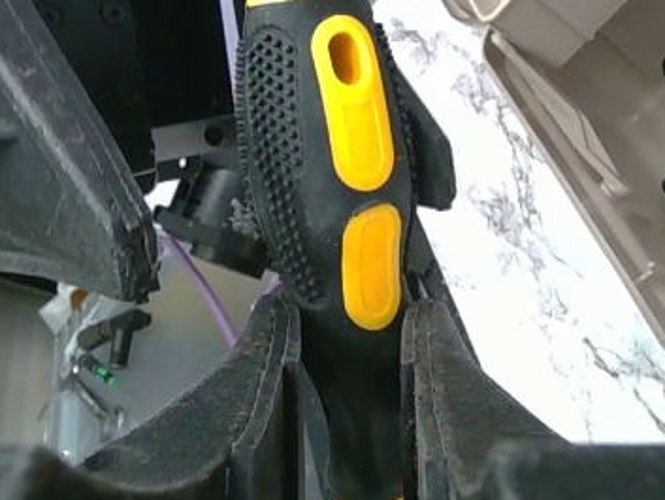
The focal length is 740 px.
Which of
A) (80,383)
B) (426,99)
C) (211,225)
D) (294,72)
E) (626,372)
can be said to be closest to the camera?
(294,72)

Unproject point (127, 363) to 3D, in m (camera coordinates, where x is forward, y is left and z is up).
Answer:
(0.850, 0.227, -0.125)

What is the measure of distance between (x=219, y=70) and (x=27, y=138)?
0.09 metres

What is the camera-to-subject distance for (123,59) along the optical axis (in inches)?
7.04

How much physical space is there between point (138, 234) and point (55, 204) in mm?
22

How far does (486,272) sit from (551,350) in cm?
7.6

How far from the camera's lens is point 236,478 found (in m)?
0.07

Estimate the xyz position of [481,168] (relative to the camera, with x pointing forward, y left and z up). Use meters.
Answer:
(0.497, -0.102, 0.055)

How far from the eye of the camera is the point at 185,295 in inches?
31.07

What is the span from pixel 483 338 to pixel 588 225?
0.607 ft

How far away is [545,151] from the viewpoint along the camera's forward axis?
29.8 cm

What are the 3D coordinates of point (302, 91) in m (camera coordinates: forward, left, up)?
(0.120, 0.005, 0.026)

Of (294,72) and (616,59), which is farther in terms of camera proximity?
(616,59)

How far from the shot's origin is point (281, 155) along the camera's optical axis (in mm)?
123

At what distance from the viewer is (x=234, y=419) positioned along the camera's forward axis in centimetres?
8.6

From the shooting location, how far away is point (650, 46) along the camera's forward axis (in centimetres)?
37.0

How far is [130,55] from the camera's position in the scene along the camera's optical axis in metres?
0.18

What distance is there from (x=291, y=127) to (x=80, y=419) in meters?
0.86

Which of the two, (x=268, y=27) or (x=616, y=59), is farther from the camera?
(x=616, y=59)

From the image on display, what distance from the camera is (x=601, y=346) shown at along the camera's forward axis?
37.8 centimetres

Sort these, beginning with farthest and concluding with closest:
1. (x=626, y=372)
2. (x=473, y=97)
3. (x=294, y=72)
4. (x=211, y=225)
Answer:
(x=473, y=97)
(x=211, y=225)
(x=626, y=372)
(x=294, y=72)

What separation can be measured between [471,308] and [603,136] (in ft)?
0.47

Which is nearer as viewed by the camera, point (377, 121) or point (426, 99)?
point (377, 121)
